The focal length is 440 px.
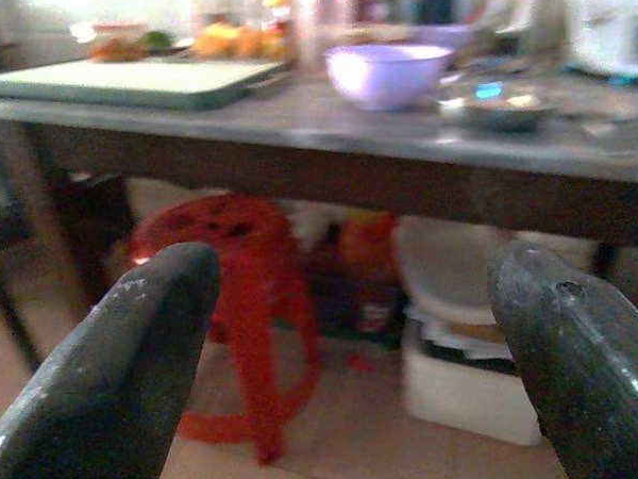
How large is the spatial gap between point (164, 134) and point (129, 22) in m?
0.390

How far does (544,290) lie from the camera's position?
7.9 cm

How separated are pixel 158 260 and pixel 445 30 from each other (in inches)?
33.53

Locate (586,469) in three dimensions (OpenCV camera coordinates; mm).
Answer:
(41, 35, 64)

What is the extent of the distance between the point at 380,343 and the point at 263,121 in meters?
0.706

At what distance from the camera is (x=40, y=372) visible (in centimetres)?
6.1

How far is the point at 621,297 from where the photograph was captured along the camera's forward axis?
71 mm

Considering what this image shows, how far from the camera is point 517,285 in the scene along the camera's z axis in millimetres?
87

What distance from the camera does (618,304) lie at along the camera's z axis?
6.9 centimetres

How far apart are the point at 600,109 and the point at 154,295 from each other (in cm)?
58.1

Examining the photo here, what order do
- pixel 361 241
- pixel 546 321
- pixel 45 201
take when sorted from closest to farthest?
1. pixel 546 321
2. pixel 45 201
3. pixel 361 241

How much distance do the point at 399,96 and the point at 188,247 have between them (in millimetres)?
445

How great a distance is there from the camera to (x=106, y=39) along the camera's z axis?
743mm

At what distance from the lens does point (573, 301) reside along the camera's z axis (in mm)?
71

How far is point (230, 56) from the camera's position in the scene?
762 millimetres

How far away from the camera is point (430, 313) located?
817 mm

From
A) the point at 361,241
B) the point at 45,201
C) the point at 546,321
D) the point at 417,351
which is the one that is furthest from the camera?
the point at 361,241

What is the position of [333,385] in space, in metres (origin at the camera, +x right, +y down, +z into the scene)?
(0.031, 0.320, 0.947)

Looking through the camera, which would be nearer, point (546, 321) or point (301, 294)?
point (546, 321)

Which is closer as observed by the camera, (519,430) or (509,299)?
(509,299)

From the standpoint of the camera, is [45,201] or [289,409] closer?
[45,201]

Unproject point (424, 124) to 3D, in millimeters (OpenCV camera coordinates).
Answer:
(113, -123, 461)

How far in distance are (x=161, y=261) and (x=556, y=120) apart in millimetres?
495
